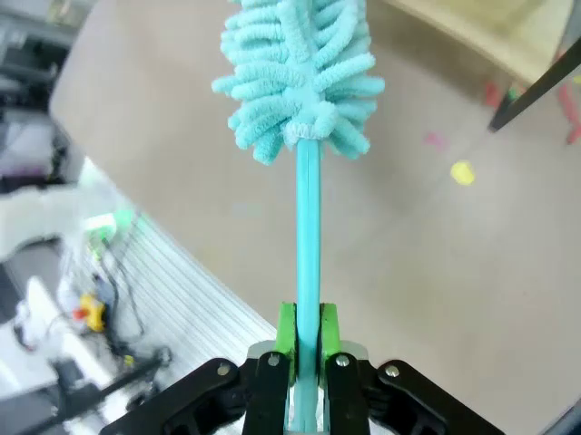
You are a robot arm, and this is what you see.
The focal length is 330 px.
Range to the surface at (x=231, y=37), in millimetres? 127 millimetres.
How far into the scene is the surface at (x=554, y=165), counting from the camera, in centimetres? 27.7 centimetres.
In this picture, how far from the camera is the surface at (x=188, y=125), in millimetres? 508 millimetres.
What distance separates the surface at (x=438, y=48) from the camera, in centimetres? 32.1 centimetres.
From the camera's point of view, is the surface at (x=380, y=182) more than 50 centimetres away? No.
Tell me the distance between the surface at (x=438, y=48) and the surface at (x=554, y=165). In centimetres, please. 19.0 centimetres.
